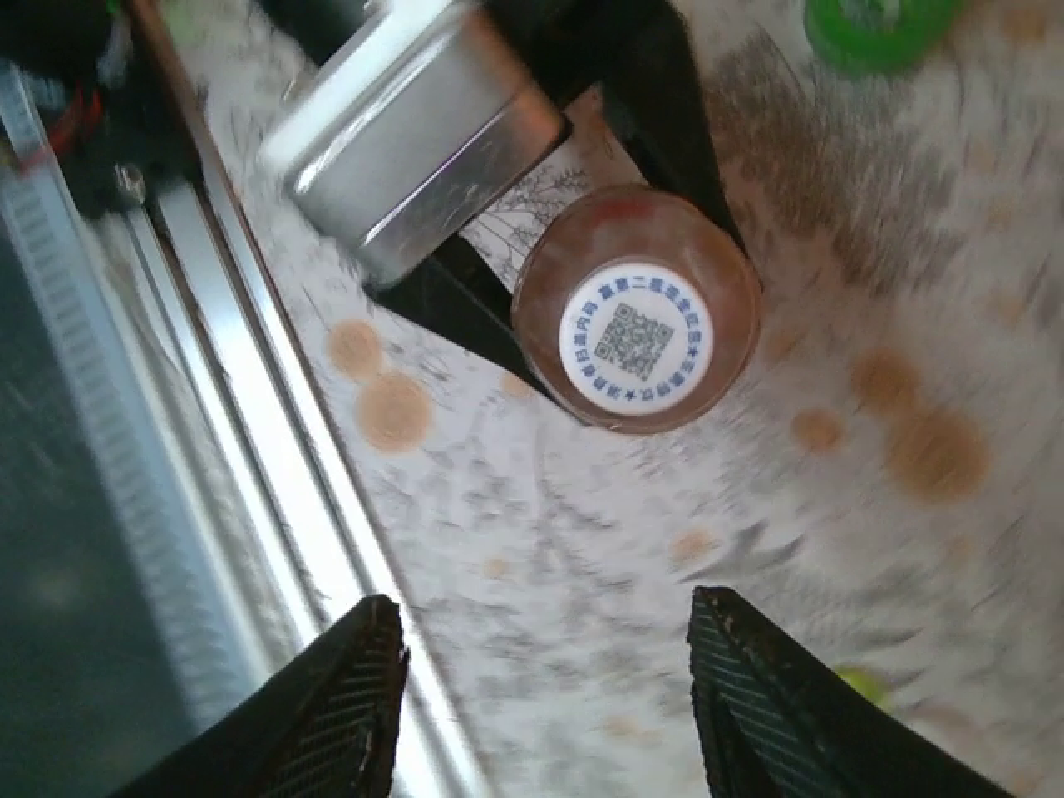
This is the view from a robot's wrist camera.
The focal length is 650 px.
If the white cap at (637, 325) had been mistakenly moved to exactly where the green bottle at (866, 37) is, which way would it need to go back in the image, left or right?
left
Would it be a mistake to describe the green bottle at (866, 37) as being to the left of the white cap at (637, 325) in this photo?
yes
